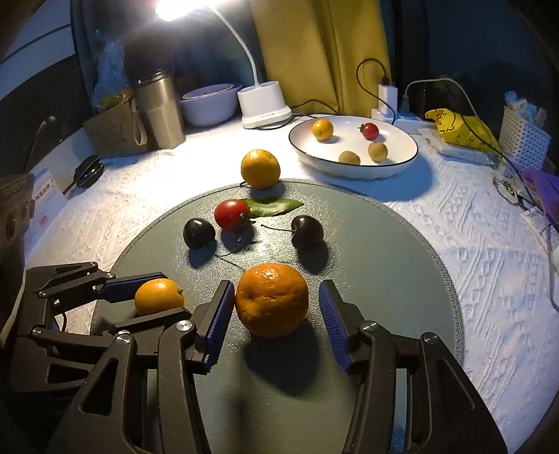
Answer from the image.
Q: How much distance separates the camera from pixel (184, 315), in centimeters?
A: 12.2 cm
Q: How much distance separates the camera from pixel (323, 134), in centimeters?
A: 29.0 cm
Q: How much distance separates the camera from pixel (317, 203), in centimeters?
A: 21.0 cm
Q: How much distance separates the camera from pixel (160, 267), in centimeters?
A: 17.7 cm
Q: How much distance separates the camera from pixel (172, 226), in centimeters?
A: 21.5 cm
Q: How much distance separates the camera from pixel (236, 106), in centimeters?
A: 42.9 cm
